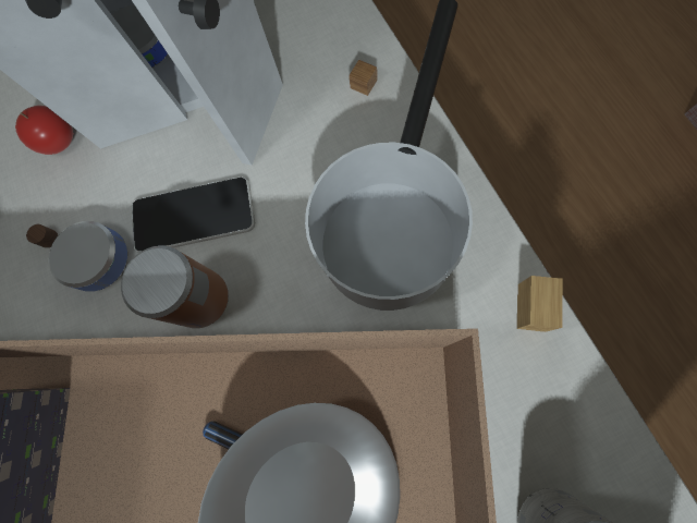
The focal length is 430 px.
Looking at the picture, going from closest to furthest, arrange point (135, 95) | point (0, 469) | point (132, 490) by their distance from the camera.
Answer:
1. point (0, 469)
2. point (132, 490)
3. point (135, 95)

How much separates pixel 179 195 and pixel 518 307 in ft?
1.459

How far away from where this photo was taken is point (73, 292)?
1.787 ft

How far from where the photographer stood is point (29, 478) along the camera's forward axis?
42.3cm

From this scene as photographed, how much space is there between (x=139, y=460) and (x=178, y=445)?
0.151 ft

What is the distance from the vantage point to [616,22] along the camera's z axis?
146.2 centimetres

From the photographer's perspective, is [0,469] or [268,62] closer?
[0,469]

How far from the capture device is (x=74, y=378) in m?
0.513

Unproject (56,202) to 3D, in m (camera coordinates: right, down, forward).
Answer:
(-0.398, -0.081, 0.580)

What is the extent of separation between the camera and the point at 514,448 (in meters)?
0.458

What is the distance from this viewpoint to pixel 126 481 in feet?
1.572

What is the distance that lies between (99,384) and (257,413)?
0.197 m

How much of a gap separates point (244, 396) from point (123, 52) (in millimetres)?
403

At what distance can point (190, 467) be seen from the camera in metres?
0.477

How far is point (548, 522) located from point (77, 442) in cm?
50.5

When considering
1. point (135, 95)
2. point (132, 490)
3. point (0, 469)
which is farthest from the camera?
point (135, 95)

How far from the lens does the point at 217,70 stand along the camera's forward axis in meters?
0.428

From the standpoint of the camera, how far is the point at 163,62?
1.975 ft

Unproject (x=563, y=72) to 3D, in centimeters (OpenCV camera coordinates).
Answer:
(72.2, -63.4, 143.1)

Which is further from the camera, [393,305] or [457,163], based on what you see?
[457,163]

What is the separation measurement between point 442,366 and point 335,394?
12.5 centimetres

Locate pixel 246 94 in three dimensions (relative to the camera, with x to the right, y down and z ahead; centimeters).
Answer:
(-11.9, -19.6, 50.0)
